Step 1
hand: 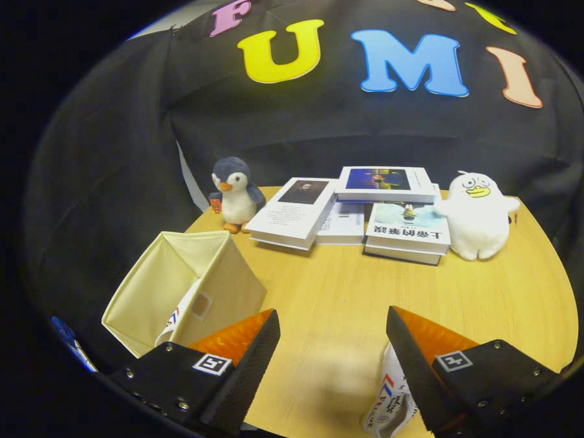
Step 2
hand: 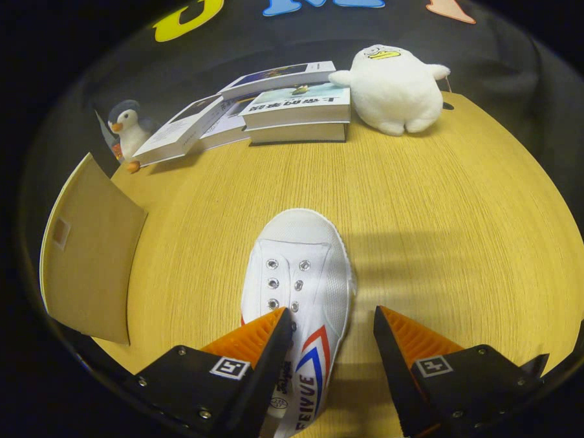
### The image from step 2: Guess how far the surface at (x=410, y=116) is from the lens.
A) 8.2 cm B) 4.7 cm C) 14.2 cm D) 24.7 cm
D

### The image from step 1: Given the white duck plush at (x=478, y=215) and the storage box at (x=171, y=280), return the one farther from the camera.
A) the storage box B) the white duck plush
A

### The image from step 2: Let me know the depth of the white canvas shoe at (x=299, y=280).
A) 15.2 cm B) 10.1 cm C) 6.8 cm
A

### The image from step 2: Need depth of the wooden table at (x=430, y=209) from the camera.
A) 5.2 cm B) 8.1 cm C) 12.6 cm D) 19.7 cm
D

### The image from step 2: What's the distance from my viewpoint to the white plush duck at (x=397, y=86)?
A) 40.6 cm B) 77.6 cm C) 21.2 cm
C

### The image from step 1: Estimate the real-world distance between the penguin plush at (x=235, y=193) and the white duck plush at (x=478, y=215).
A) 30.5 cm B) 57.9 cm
B

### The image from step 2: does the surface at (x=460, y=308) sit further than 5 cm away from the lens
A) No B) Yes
B

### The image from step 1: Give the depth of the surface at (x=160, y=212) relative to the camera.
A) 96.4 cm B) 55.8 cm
A

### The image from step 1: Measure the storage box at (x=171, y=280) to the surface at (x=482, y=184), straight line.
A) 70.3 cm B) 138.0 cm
A

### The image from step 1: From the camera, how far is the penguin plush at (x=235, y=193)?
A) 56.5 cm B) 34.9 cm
A

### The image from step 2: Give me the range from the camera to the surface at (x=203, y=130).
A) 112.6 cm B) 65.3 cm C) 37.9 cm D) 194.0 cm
C

